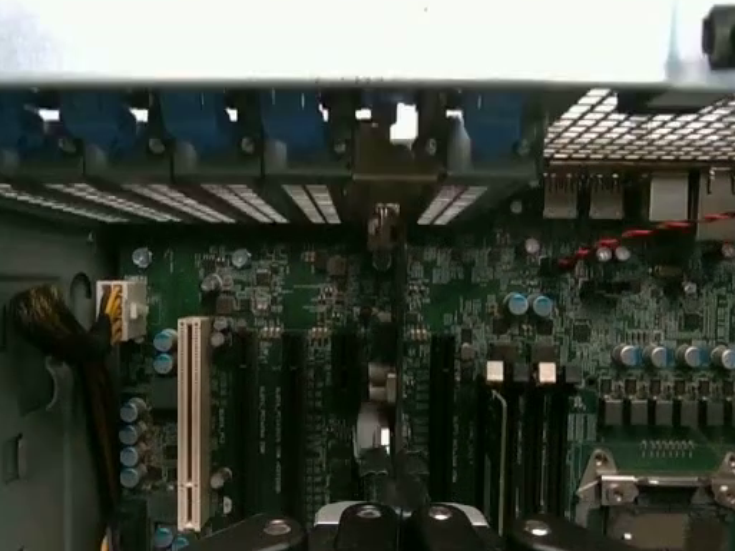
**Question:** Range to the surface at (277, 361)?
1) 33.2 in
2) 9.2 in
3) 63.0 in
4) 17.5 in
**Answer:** 2

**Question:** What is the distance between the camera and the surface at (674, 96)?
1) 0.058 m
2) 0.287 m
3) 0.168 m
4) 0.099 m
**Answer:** 4

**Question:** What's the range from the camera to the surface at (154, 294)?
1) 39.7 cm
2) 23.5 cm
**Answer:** 2

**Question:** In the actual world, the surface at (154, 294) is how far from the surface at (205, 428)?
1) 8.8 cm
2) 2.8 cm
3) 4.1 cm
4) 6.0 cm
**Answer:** 4

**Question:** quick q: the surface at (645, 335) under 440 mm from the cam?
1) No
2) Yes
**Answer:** 2

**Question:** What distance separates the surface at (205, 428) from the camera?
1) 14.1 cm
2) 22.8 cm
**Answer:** 2

